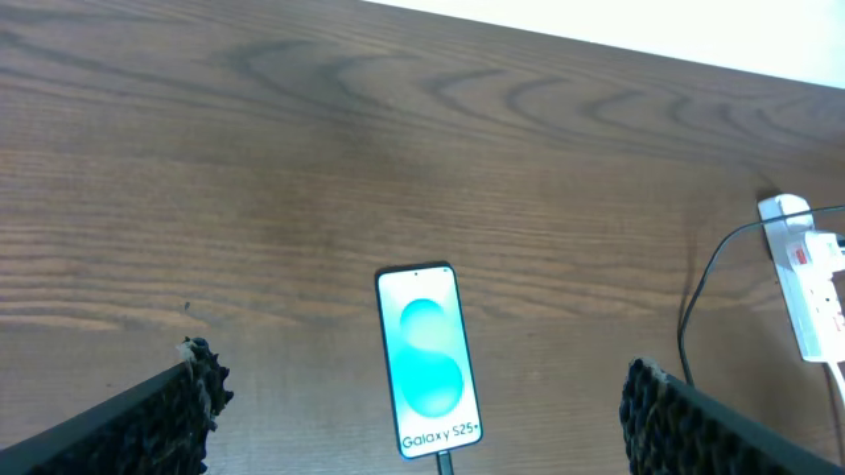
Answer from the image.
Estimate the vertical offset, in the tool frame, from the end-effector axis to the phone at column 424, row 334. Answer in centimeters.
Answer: 17.2cm down
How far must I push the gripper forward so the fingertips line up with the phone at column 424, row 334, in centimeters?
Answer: Roughly 23.3cm
